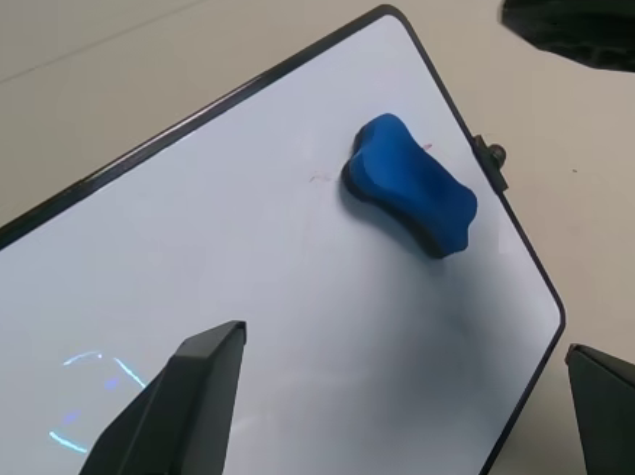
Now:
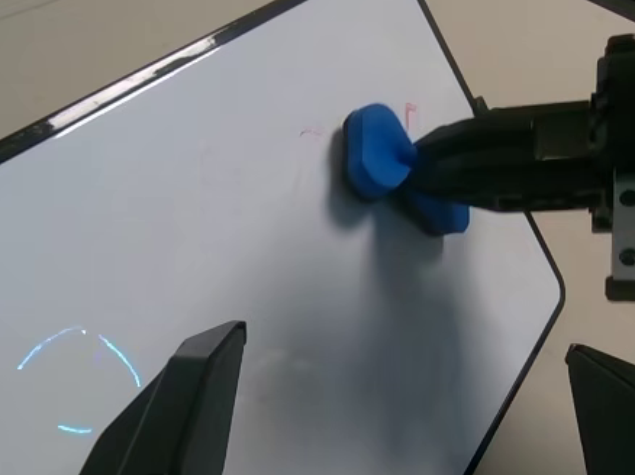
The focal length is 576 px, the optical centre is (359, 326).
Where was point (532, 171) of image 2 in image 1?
moved
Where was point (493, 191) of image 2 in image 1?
moved
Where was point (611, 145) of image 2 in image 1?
moved
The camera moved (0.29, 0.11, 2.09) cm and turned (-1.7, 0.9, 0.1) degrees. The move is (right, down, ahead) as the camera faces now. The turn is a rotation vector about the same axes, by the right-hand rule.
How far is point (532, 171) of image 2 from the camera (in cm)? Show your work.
Match in image 1: it moved, so can't triangulate
Estimated depth: about 21.9 cm
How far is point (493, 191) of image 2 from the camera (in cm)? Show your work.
Match in image 1: it moved, so can't triangulate
Estimated depth: about 23.1 cm
